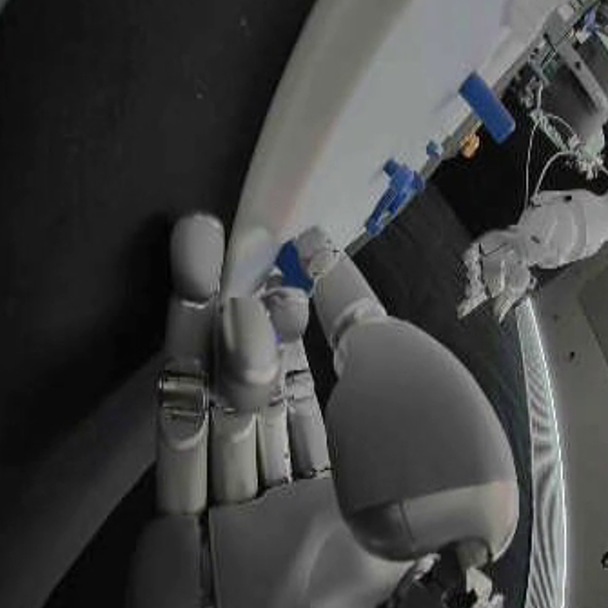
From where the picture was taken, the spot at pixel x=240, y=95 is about 5 cm away.
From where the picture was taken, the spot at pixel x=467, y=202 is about 243 cm away.
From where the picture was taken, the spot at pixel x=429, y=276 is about 132 cm away.
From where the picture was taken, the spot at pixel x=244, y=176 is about 7 cm away.
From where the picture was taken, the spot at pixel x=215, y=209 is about 7 cm away.
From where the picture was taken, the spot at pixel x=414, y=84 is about 7 cm away.
